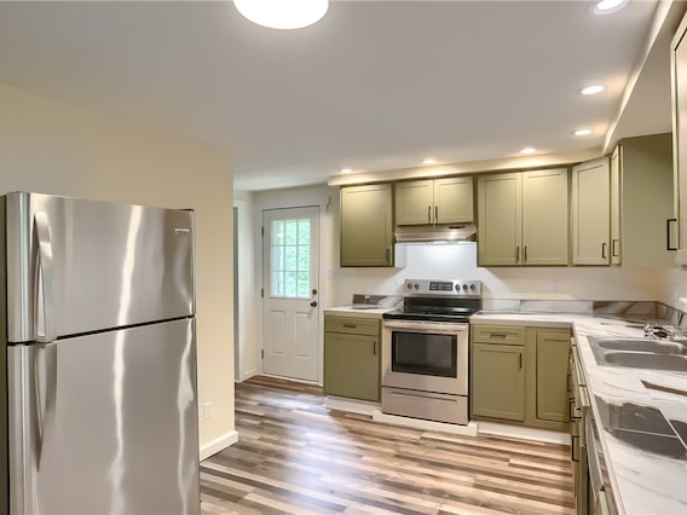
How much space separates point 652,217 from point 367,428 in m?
2.66

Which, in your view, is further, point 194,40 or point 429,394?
point 429,394

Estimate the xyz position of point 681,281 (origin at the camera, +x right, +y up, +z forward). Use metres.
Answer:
(2.30, -0.16, 2.89)

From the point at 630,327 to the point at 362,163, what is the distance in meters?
2.47

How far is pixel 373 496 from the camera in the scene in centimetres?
261

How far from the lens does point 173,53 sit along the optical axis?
1820mm

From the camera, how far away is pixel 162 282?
6.92 feet

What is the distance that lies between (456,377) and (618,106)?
89.6 inches

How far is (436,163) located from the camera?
399 cm

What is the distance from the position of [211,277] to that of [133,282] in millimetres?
1311

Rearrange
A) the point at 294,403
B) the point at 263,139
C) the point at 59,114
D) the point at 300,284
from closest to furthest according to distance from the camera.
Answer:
the point at 59,114 < the point at 263,139 < the point at 294,403 < the point at 300,284

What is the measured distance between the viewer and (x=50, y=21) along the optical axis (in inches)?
62.1

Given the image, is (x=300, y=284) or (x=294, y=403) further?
(x=300, y=284)

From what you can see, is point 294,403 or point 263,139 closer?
point 263,139

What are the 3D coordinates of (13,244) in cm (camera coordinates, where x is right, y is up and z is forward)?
(-117, 5, 158)

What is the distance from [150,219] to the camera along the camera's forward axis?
6.71 ft

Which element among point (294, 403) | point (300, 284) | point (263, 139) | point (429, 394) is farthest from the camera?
point (300, 284)

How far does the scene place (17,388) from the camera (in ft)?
5.13

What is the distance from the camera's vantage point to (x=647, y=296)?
3.53 meters

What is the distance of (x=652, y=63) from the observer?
5.52 feet

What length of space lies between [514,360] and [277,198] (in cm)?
328

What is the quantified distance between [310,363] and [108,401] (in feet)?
11.1

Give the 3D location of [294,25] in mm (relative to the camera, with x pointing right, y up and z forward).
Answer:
(-142, 673, 1267)
